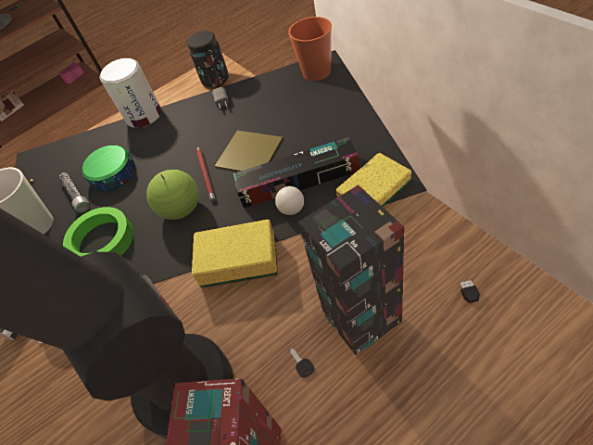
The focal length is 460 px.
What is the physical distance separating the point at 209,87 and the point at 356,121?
328 millimetres

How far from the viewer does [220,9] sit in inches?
97.67

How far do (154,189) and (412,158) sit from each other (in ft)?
2.325

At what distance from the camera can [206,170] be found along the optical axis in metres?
0.780

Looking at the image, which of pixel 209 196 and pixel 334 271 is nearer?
pixel 334 271

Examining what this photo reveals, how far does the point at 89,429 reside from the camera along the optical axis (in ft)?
1.817

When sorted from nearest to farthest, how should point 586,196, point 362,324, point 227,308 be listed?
point 362,324 → point 227,308 → point 586,196

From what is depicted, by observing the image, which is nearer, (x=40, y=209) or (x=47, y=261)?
(x=47, y=261)

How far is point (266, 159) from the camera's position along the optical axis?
776mm

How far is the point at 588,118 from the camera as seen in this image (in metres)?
0.713

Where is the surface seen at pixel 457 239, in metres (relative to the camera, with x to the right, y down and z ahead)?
(0.219, 0.023, 0.625)

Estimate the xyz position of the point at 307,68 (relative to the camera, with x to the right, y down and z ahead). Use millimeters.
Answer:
(20, -291, 866)

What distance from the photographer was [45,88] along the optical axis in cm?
227.7

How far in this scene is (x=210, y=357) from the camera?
0.545 m

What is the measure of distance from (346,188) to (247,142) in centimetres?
22.7

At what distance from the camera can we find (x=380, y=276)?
17.72 inches

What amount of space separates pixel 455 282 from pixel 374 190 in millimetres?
172

